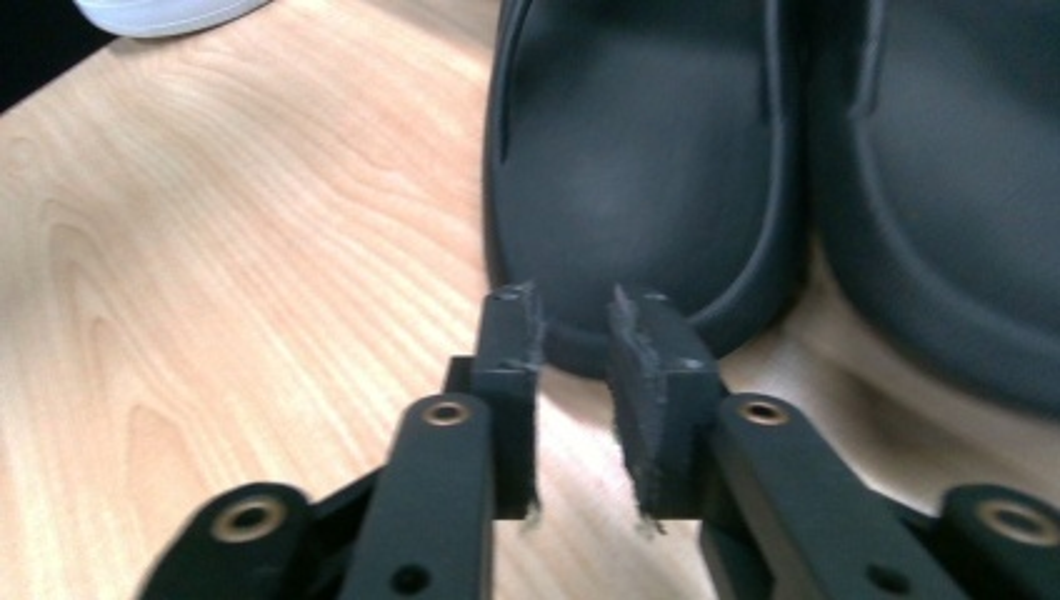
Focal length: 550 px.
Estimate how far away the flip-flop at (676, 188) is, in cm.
14.9
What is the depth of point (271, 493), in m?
0.06
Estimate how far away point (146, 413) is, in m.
0.19
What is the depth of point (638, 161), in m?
0.15
